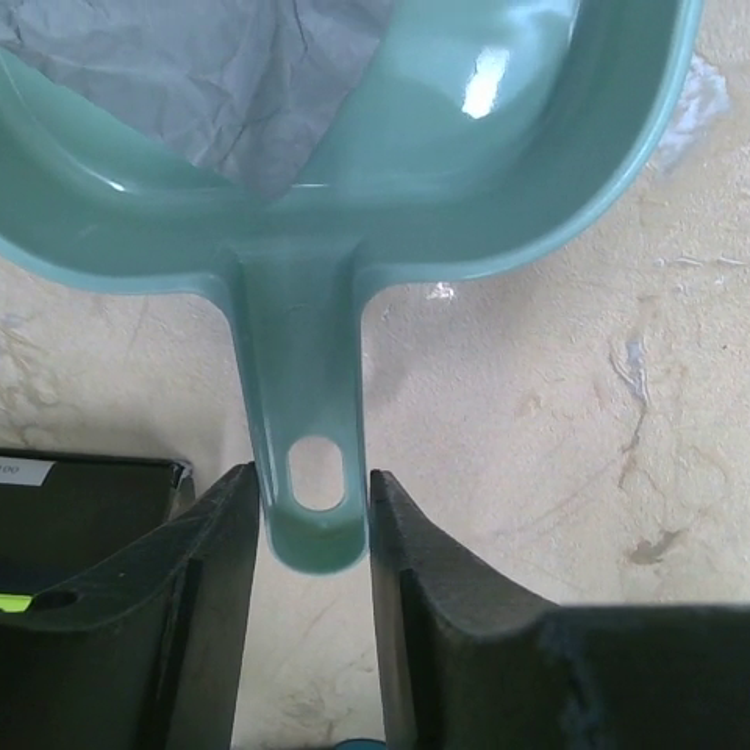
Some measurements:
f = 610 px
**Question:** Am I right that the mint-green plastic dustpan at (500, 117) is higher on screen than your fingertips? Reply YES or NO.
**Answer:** YES.

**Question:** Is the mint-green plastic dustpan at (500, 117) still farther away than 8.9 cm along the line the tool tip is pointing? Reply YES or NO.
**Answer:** NO.

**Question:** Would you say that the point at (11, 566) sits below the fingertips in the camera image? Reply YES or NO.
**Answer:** YES.

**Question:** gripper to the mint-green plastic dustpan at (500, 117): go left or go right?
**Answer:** Right.

